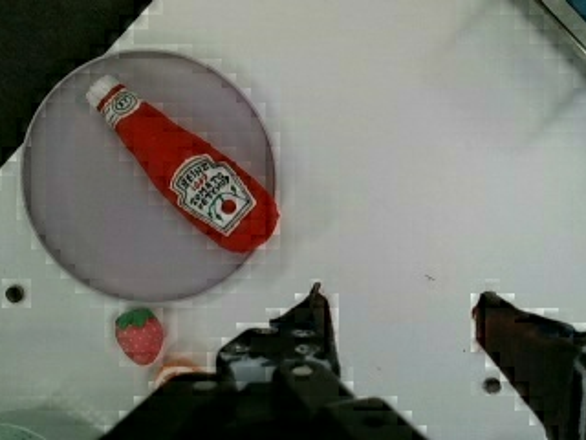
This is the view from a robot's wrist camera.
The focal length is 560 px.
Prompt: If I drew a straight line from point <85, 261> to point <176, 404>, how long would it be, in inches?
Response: about 20.9 inches

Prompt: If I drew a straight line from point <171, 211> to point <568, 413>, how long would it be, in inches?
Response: about 20.0 inches

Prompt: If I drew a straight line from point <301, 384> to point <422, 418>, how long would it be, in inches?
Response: about 21.8 inches

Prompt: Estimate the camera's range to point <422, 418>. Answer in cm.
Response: about 60.6 centimetres

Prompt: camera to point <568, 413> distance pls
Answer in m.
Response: about 0.123 metres

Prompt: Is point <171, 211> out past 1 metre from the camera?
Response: no

